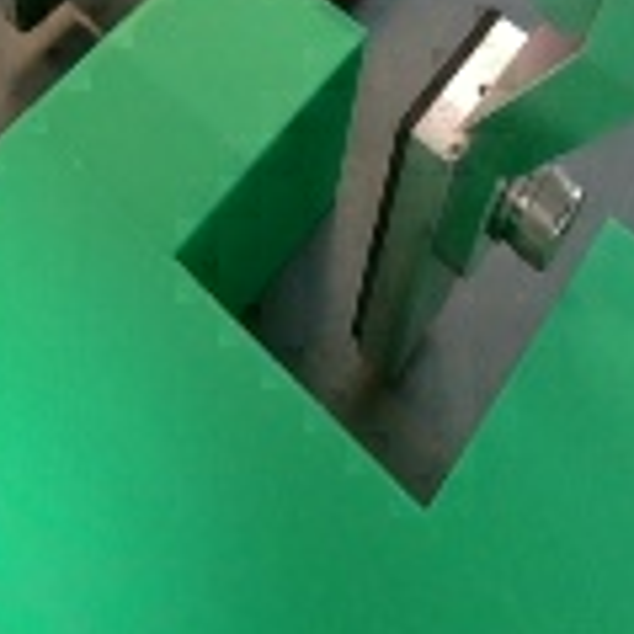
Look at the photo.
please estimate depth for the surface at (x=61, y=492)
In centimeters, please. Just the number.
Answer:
9
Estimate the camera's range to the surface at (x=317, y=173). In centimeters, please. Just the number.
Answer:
14
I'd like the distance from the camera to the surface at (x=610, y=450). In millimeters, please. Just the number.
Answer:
104
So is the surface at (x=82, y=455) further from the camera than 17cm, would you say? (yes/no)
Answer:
no
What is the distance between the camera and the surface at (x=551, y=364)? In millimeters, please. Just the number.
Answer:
108
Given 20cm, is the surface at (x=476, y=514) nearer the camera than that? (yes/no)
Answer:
yes
